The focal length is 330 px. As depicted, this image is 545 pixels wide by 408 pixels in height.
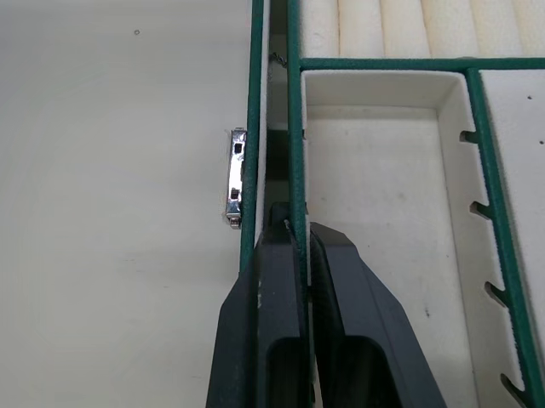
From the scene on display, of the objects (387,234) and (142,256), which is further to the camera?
(142,256)

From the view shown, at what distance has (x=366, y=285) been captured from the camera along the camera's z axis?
0.220 ft

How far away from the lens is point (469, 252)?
10.3cm

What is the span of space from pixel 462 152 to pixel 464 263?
0.04 m

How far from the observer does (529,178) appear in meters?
0.10

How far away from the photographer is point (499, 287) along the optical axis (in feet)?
0.30

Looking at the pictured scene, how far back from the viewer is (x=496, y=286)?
92mm

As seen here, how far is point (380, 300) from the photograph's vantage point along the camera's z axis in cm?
6.5

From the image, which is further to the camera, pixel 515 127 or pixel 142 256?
pixel 142 256

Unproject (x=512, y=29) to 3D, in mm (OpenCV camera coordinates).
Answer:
(88, -63, 119)

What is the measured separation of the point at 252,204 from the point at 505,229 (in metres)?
0.07

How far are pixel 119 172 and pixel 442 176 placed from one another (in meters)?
0.15

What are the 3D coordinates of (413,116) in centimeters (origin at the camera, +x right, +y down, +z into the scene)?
(5.3, -3.2, 12.3)

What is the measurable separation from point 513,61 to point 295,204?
90 millimetres

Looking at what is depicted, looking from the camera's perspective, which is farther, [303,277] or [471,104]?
[471,104]

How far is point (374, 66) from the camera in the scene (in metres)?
0.11

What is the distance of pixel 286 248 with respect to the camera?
0.07 meters

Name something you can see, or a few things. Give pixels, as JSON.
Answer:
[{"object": "metal lock", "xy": [235, 176]}]
